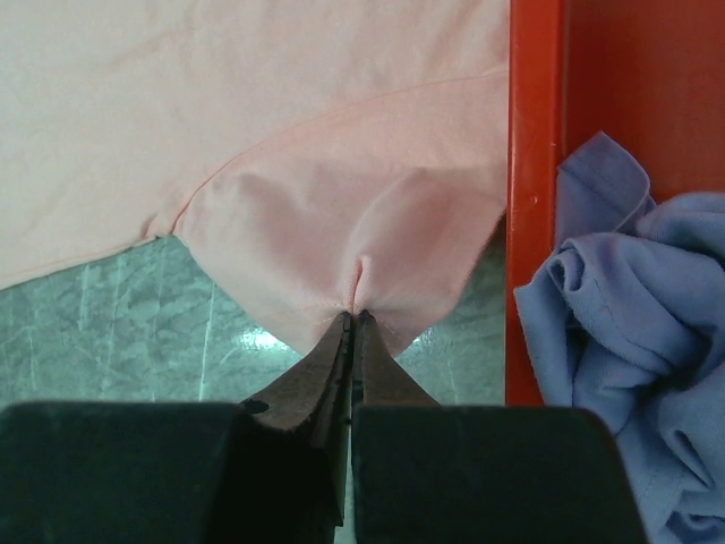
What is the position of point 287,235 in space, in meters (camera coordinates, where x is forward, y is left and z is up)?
(0.224, 0.042, 0.017)

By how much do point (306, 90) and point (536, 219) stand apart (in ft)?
0.50

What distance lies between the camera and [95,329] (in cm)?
31.0

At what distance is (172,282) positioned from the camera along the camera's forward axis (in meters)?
0.28

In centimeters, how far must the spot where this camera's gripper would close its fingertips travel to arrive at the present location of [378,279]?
2.0

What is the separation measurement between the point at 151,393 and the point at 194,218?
0.13 m

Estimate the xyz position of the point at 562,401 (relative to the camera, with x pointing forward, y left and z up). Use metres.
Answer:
(0.133, -0.058, -0.040)

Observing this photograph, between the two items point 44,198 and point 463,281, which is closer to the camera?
point 463,281

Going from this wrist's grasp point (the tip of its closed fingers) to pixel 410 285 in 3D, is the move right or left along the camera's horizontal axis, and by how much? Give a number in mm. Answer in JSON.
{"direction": "right", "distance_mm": 20}

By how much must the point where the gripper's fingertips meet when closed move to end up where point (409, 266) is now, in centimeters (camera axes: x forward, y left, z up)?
(2.2, -2.0, 2.0)

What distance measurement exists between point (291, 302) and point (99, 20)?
8.70 inches

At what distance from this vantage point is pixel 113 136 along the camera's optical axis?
27.7cm

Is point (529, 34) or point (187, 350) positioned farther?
point (187, 350)

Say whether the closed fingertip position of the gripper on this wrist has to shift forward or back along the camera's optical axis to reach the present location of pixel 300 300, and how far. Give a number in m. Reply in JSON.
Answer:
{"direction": "forward", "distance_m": 0.042}

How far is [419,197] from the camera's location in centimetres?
19.7

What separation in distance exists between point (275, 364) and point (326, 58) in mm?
173

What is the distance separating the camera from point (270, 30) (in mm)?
234

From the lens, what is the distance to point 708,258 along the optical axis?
0.14 m

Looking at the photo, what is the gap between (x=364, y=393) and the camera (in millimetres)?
82

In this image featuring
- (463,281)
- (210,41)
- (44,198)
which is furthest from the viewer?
(44,198)

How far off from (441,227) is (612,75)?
0.311 feet

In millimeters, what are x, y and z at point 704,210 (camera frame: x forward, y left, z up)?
(138, -104, 19)

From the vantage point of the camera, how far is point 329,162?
0.23 meters

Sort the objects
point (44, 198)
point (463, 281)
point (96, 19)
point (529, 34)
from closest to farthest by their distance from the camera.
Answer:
point (529, 34), point (463, 281), point (96, 19), point (44, 198)

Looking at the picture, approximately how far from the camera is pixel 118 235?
28.9 centimetres

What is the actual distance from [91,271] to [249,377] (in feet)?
0.45

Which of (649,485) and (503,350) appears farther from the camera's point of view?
(503,350)
